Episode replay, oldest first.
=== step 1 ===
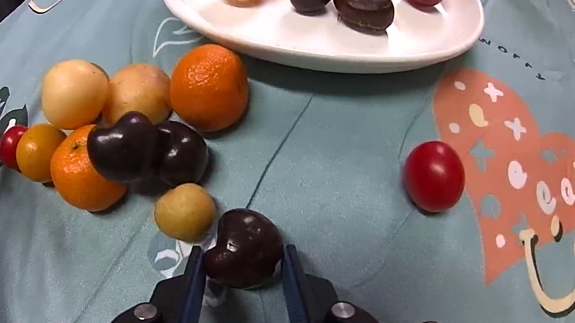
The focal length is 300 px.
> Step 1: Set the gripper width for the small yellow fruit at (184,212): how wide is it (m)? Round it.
Approximately 0.03 metres
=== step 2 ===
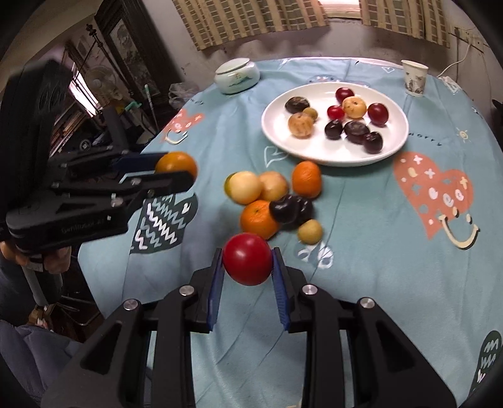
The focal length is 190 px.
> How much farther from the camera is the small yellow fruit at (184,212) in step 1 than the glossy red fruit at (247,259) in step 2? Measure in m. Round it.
0.02 metres
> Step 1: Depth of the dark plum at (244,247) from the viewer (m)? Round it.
Approximately 0.11 metres
